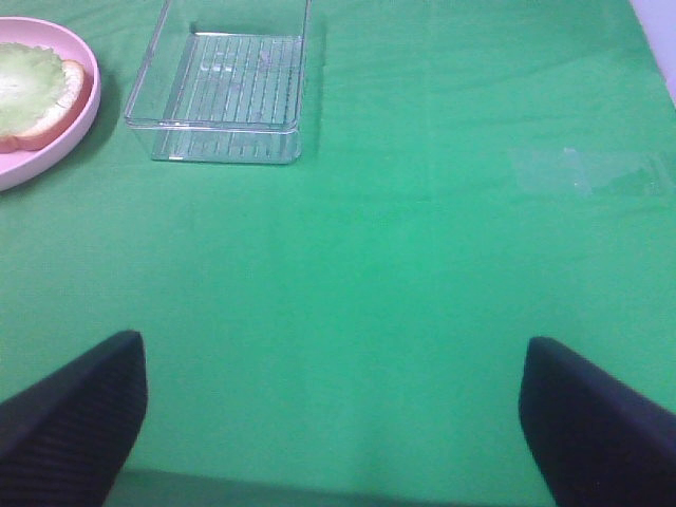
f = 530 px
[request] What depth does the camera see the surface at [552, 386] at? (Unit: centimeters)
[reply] 10.8 centimeters
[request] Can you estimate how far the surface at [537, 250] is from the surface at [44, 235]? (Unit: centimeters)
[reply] 35.8 centimeters
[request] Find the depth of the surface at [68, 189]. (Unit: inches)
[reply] 16.3 inches
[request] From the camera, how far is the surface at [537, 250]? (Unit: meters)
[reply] 0.383 meters
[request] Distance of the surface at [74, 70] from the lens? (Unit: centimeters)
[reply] 45.4 centimeters
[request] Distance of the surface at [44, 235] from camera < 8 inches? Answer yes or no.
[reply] No
